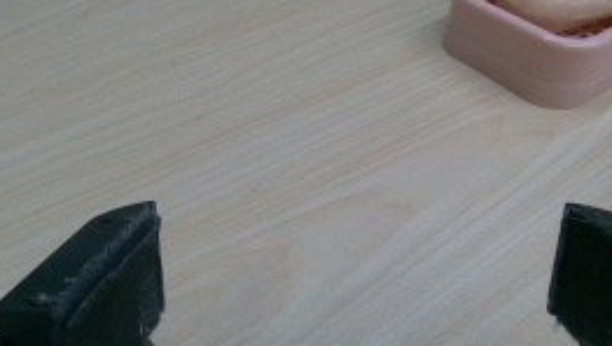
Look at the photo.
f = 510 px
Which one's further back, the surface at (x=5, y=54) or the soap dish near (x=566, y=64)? the surface at (x=5, y=54)
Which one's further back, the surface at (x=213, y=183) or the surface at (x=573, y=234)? the surface at (x=213, y=183)
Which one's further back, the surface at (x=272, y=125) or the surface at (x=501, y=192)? the surface at (x=272, y=125)
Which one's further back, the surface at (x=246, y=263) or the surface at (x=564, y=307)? the surface at (x=246, y=263)
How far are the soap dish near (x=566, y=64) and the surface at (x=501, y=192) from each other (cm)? 7.2 cm
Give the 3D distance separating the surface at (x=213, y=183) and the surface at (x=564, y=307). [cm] 15.9 cm
